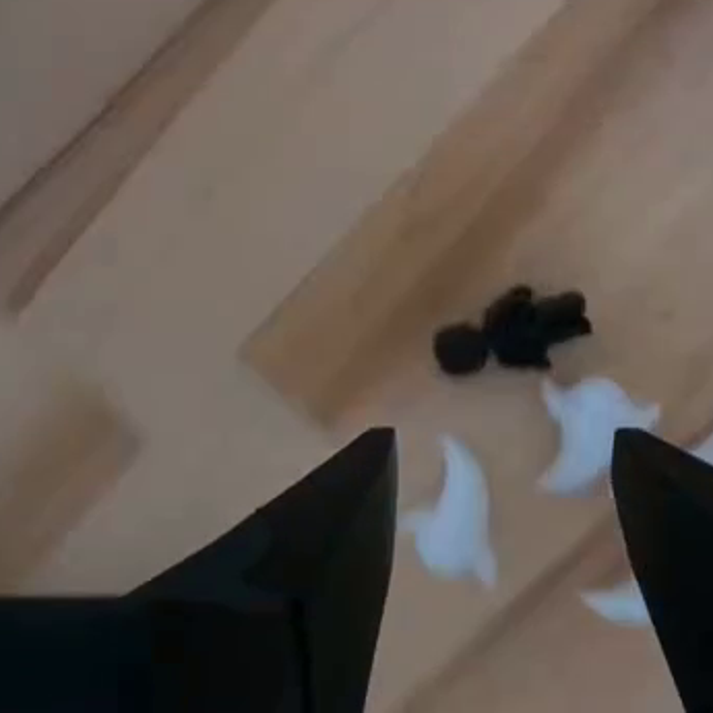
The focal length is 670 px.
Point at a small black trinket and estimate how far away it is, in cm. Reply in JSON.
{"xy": [513, 329], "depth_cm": 15.0}
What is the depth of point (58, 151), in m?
0.144
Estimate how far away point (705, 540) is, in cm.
7.6
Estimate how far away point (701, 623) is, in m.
0.078
